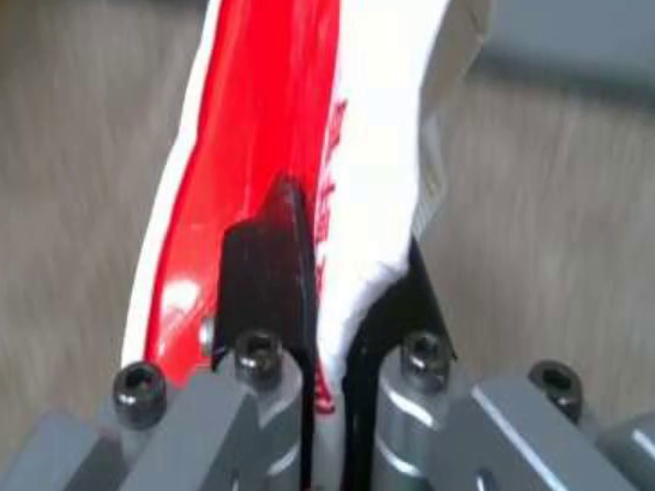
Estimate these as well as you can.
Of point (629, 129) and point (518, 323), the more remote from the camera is point (629, 129).
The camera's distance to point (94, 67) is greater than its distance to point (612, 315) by 97 millimeters.
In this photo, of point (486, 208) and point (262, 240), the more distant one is point (486, 208).
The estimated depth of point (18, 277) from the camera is 399 millimeters.
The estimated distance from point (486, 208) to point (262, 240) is 324 millimeters.
